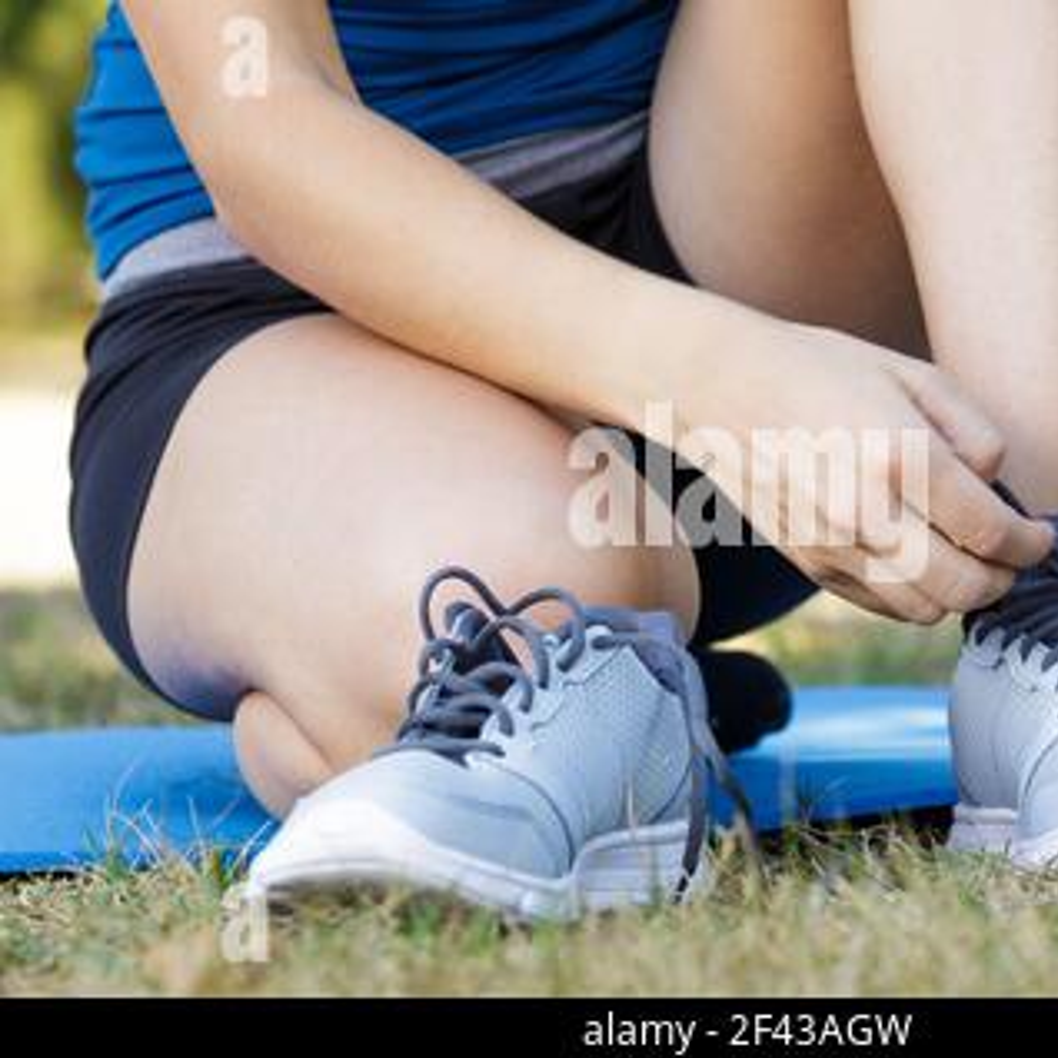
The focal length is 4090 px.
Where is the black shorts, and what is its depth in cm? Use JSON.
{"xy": [251, 301], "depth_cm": 186.1}
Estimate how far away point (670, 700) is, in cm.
162.7
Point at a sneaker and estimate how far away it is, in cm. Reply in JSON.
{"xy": [524, 770], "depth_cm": 155.6}
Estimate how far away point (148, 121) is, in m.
1.929
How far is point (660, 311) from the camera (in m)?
1.639
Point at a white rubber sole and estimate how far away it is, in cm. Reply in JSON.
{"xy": [467, 876], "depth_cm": 149.6}
